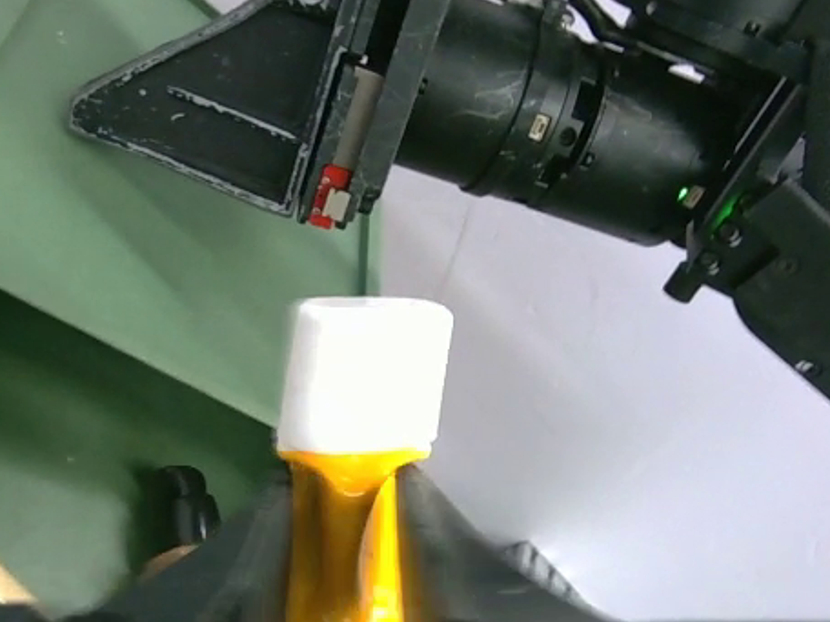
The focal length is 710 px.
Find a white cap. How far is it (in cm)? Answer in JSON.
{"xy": [368, 357], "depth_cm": 13.8}
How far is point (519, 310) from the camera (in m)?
0.592
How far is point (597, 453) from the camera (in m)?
0.648
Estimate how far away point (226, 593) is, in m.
0.083
